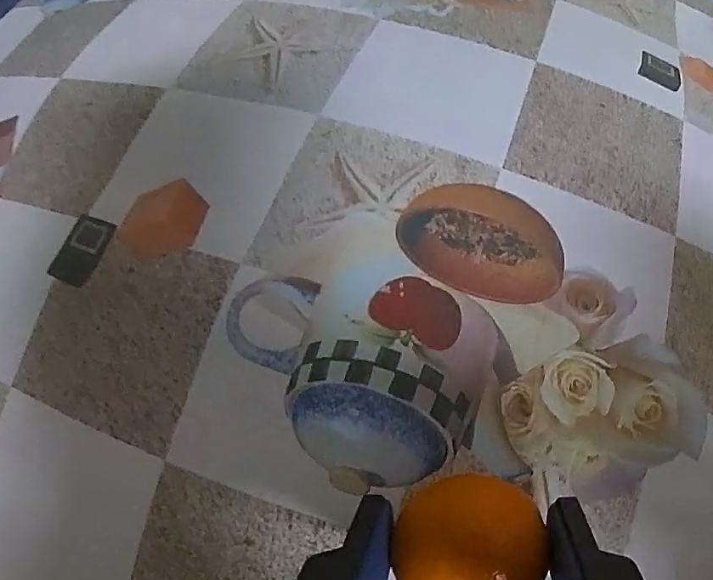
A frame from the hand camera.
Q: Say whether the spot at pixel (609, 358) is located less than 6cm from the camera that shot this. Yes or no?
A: No
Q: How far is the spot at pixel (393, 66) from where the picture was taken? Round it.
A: 19cm
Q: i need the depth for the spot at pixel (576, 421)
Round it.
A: 13cm
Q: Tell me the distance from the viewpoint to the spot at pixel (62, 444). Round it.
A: 14cm
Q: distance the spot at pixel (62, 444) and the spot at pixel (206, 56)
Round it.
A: 16cm
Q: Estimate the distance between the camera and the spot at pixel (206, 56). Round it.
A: 20cm
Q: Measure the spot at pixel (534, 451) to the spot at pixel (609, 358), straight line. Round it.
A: 4cm
